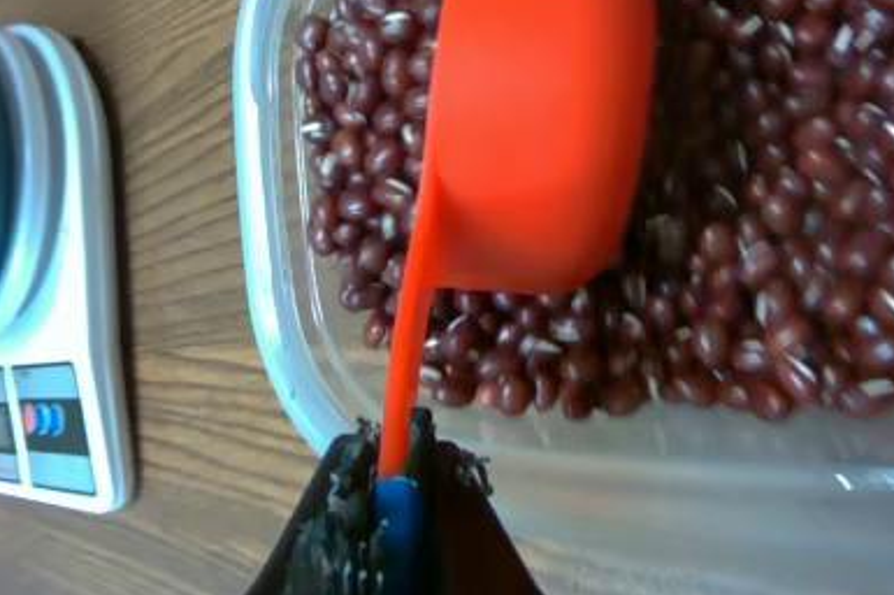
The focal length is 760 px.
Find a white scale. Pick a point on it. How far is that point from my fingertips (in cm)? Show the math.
Where the fingertips would meet: at (415, 478), depth ~ 9.5 cm
White scale: at (33, 352), depth ~ 32.9 cm
Ahead = object depth - fingertip depth = 32.9 - 9.5 = 23.4 cm
Right of the fingertips ~ -16.7 cm
Down from the fingertips ~ 3.1 cm
Total distance = sqrt(ahead**2 + right**2 + down**2) = sqrt(23.4**2 + (-16.7)**2 + 3.1**2) = 28.9 cm
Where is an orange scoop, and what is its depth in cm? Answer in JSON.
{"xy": [544, 56], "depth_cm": 10.1}
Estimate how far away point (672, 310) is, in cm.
12.6
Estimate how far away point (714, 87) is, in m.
0.13
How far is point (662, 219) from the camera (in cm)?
12.9
